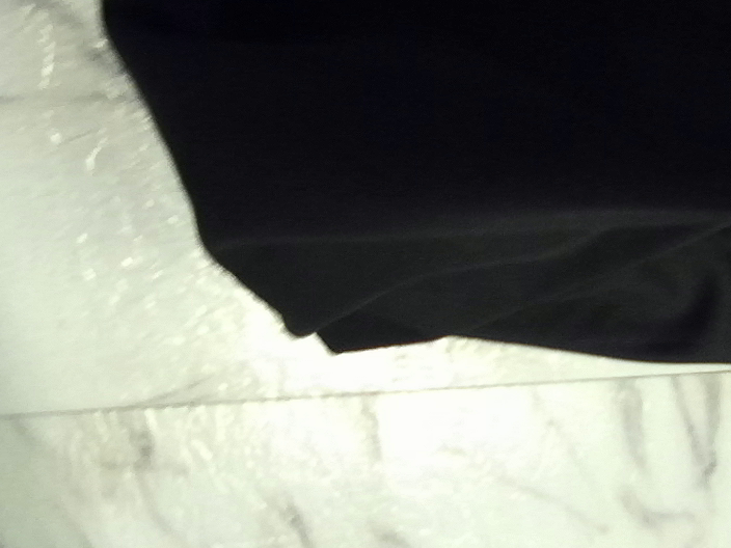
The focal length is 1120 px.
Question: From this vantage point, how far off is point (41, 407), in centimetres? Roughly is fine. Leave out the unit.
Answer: 40

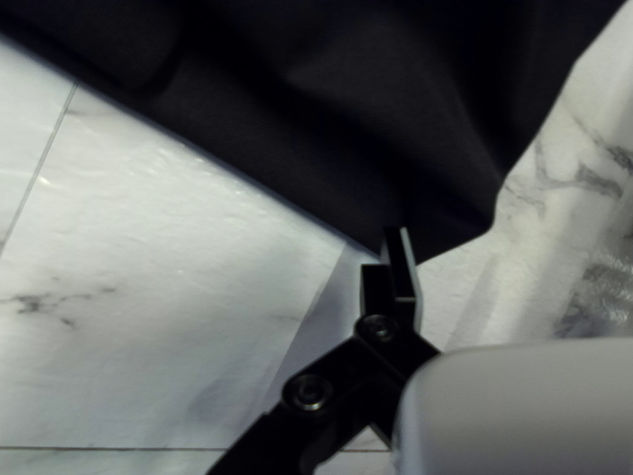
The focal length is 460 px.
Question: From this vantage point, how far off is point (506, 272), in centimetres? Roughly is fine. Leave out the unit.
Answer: 25

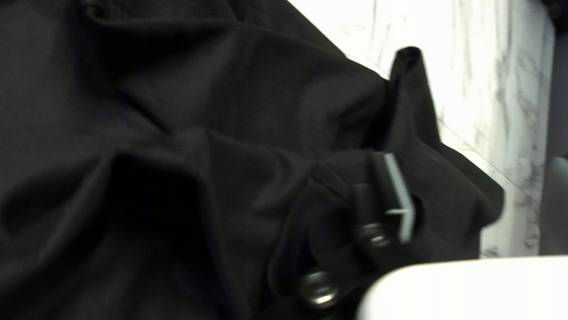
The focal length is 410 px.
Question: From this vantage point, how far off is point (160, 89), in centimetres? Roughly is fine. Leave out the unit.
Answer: 16

